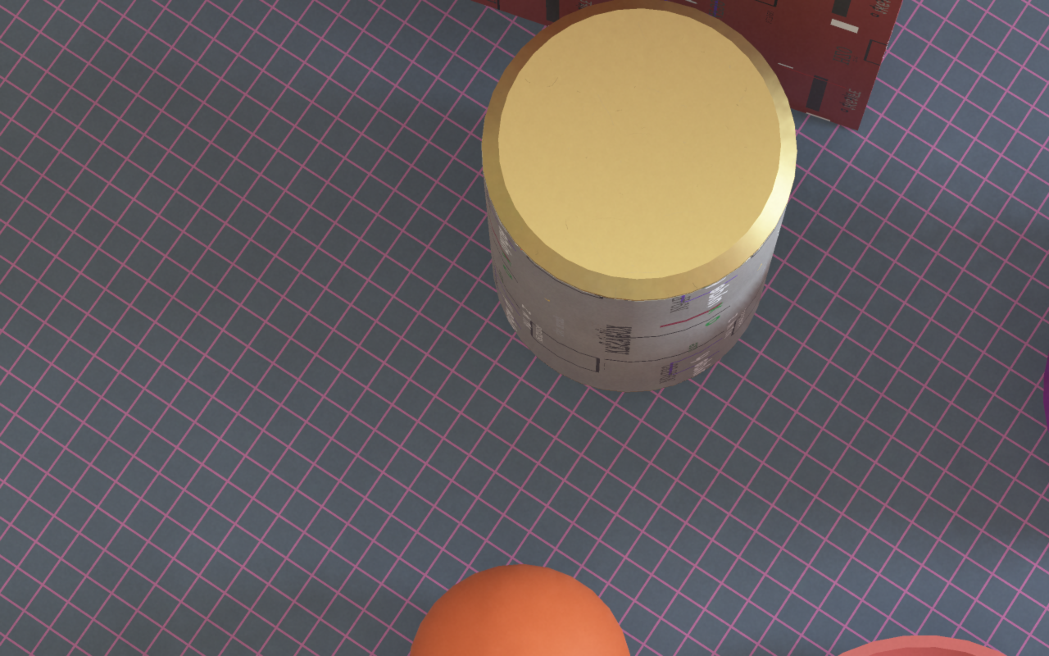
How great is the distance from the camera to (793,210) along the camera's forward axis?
75.4 centimetres

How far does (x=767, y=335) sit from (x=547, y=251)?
12.4 cm

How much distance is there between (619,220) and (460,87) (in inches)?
5.38

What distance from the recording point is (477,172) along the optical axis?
75.8cm

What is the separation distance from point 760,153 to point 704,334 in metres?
0.066

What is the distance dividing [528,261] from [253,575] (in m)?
0.138

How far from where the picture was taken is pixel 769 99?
0.646 meters

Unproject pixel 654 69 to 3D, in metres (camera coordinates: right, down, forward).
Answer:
(0.031, -0.061, 0.648)

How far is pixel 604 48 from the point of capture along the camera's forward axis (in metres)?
0.650

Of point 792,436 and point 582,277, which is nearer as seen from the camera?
point 582,277

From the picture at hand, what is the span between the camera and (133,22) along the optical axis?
2.525 ft

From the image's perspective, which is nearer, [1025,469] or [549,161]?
[549,161]

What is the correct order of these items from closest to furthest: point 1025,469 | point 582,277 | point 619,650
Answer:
1. point 582,277
2. point 619,650
3. point 1025,469

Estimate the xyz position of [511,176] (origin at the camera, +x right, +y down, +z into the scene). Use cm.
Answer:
(-0.3, -3.5, 64.3)

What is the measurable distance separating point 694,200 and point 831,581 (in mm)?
138

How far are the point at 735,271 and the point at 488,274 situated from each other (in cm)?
12.3

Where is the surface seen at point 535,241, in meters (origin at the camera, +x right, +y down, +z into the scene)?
(0.003, -0.020, 0.640)

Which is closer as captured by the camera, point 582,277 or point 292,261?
point 582,277

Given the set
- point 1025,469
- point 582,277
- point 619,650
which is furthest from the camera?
point 1025,469

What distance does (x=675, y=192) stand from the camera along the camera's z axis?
2.104 feet

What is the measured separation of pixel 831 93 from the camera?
0.737 meters

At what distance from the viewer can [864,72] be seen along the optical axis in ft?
2.341

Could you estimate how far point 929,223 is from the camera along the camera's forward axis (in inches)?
29.63
